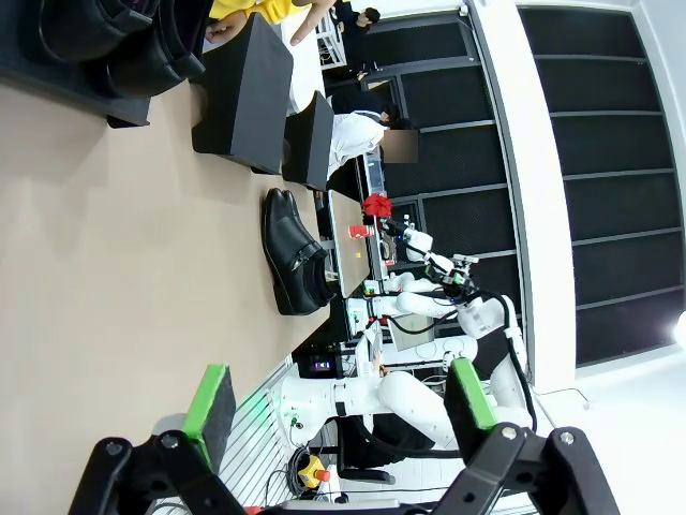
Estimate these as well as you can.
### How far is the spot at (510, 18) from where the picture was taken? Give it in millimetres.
About 4149 millimetres from the camera.

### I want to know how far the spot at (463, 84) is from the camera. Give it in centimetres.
Around 472.2 centimetres.

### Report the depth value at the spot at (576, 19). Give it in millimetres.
I'd say 3869 millimetres.

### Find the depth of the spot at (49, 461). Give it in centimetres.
22.1 centimetres, roughly.

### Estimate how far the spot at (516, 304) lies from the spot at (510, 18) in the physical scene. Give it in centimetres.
About 389.3 centimetres.

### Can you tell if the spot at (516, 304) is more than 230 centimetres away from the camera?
Yes

